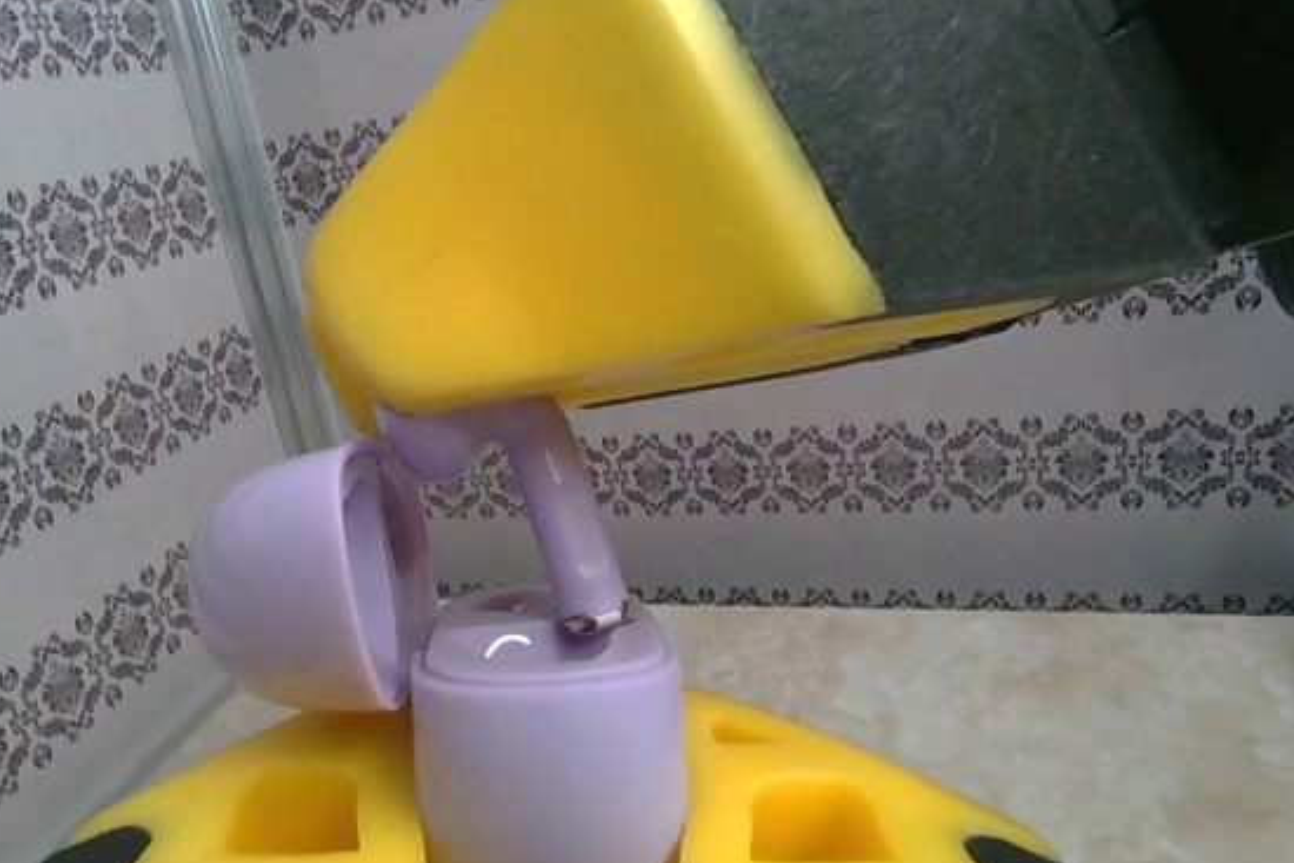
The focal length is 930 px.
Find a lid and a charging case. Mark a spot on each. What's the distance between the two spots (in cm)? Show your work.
Lid: pixel (285, 589), depth ≈ 6.7 cm
Charging case: pixel (530, 770), depth ≈ 6.1 cm
Offset across the image ≈ 2.1 cm
Depth offset = 6.7 − 6.1 = 0.6 cm
Straight-line distance = √(offset across the image² + depth offset²) = √(2.1² + 0.6²) = 2.2 cm
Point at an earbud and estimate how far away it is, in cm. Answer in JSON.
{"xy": [554, 509], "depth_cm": 7.2}
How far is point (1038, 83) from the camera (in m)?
0.065
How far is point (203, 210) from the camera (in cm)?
72.5
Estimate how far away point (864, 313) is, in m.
0.060
